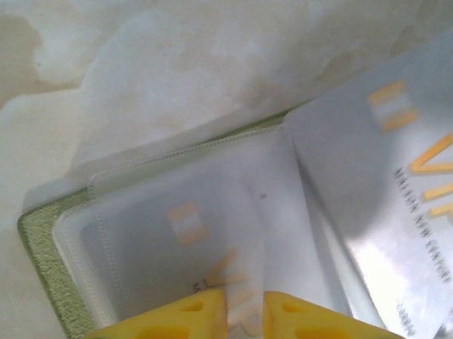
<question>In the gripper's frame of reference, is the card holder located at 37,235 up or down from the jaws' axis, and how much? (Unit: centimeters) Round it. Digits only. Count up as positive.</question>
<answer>+2</answer>
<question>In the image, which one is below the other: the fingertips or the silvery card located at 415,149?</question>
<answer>the fingertips</answer>
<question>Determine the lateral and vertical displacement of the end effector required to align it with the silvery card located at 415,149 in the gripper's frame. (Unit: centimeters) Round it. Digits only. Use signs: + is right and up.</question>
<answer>[+5, +4]</answer>
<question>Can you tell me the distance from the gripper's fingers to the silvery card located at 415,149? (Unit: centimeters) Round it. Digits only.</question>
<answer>7</answer>
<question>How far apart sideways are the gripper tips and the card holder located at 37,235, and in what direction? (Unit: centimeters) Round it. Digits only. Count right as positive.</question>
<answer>-5</answer>
